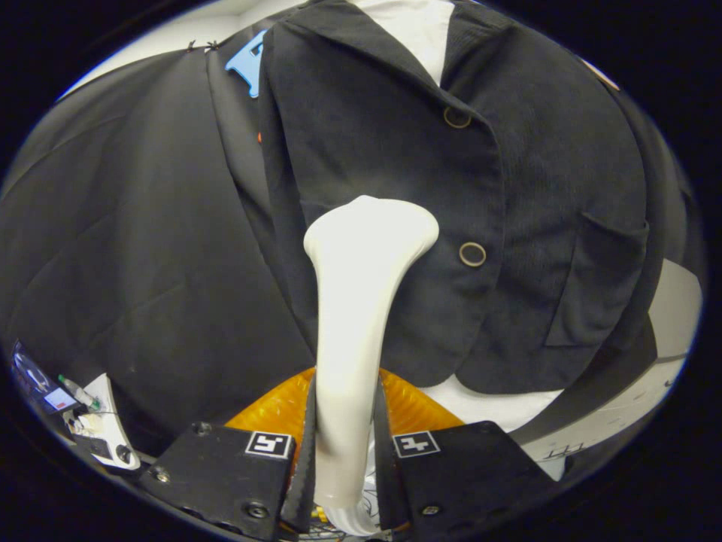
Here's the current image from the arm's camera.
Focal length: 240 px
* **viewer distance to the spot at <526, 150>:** 4.8 inches
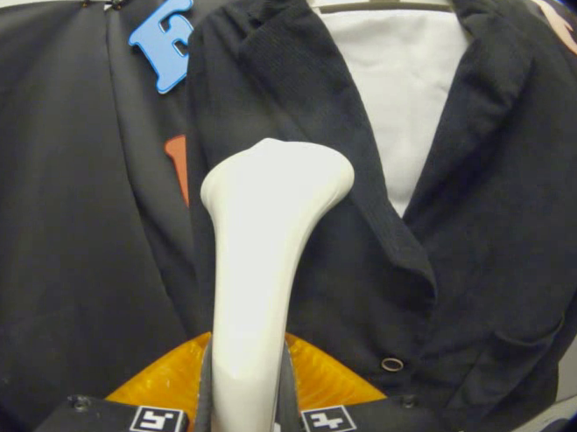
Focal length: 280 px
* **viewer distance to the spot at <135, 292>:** 29.7 inches
